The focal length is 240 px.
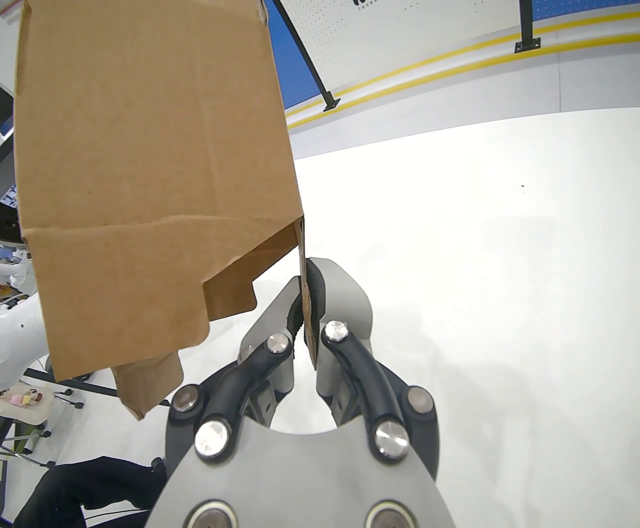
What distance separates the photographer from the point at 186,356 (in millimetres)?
435

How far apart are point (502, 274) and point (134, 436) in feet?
5.695

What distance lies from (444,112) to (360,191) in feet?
4.886

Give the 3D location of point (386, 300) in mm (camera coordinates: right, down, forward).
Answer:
(92, 43, 293)

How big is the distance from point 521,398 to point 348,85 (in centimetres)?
262.8

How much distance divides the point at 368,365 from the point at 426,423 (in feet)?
0.070

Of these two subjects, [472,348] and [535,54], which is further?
[535,54]

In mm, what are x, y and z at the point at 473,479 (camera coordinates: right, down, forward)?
(127, 164, 175)

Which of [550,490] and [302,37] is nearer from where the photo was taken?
[550,490]

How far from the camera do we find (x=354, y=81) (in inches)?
79.82

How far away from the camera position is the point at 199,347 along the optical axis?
17.00 inches

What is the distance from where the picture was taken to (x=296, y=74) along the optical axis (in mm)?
2146

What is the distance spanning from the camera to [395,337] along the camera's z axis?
26.5 centimetres

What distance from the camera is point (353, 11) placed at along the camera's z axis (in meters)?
1.543

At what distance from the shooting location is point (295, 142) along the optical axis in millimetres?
2333

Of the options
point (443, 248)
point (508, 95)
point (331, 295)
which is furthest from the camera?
point (508, 95)

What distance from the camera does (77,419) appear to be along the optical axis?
64.71 inches

